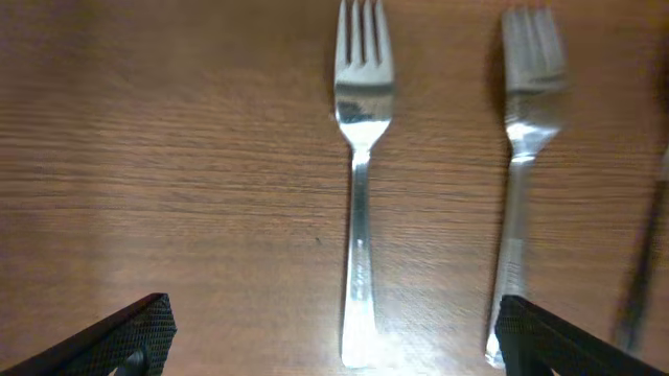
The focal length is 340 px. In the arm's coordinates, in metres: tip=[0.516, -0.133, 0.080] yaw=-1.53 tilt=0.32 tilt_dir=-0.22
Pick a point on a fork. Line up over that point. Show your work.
Fork: pixel (533, 48)
Where the gripper would land: (318, 234)
Offset right in the picture ≈ 0.103 m
Offset up in the picture ≈ 0.093 m
Picture right, in the arm's axes = (cos(yaw), sin(yaw)) = (cos(-1.53), sin(-1.53)) = (0.041, -0.999)
Picture up, in the arm's axes = (-sin(yaw), cos(yaw)) = (0.999, 0.041)
Move = offset right · picture right + offset up · picture up = 0.103 · (0.041, -0.999) + 0.093 · (0.999, 0.041) = (0.097, -0.099) m
Target = tip + move = (0.516, -0.133) + (0.097, -0.099) = (0.613, -0.232) m
Length of the move = √(0.097² + (-0.099)²) = 0.139 m
Lined up before the move (within 0.02 m)? 0.139 ≥ 0.02, so no
